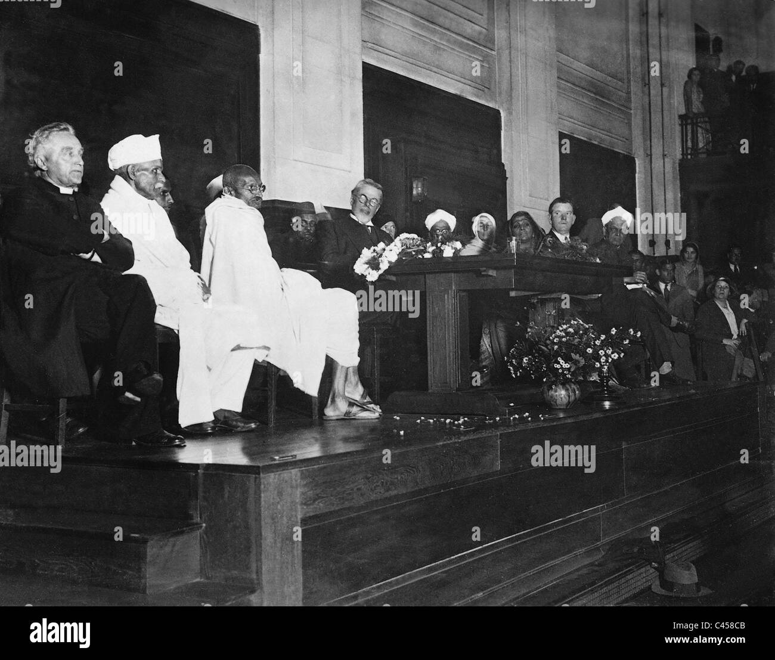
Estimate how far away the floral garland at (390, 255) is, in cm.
489.5
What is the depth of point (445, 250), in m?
5.086
